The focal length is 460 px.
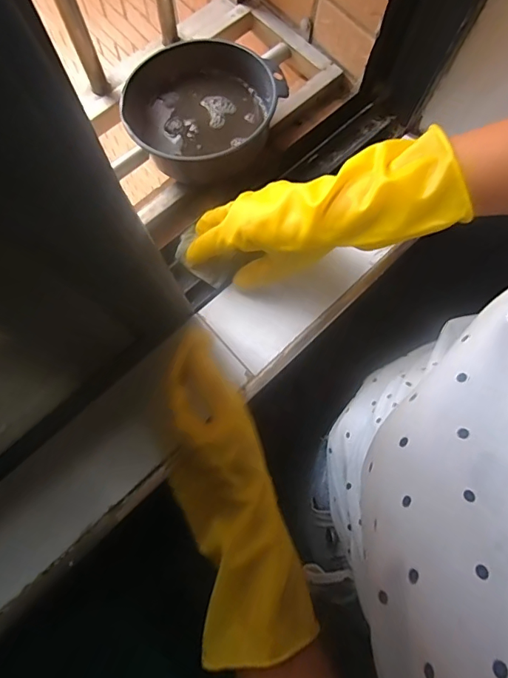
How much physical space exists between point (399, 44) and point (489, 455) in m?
0.445

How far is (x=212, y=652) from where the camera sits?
0.347 meters

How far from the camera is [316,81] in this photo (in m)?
0.535

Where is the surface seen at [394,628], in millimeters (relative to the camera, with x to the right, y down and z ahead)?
(59, 119, 211)

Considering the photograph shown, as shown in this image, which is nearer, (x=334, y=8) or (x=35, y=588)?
(x=35, y=588)

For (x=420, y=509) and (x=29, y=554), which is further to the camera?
(x=29, y=554)

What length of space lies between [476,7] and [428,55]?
0.119 meters

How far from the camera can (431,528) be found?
0.211m

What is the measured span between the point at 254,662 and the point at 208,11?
696mm

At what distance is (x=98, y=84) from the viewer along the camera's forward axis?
0.528m

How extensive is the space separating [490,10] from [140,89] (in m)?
0.352

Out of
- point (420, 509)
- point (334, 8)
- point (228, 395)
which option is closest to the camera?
point (420, 509)

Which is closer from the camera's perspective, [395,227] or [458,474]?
[458,474]

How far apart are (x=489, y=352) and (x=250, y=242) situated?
0.218 meters

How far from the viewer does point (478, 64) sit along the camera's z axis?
395 millimetres

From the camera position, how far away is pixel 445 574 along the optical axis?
7.83 inches

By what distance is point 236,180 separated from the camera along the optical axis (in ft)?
1.666

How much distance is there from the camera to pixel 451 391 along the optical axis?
9.62 inches

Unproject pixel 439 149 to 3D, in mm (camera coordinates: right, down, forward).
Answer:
(137, -141, 327)

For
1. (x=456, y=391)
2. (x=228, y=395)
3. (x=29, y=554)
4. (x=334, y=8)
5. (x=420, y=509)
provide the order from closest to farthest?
(x=420, y=509)
(x=456, y=391)
(x=228, y=395)
(x=29, y=554)
(x=334, y=8)

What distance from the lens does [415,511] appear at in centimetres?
21.8

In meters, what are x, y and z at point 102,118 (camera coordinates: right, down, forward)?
(-0.186, -0.272, 0.532)

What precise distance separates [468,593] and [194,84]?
521 millimetres
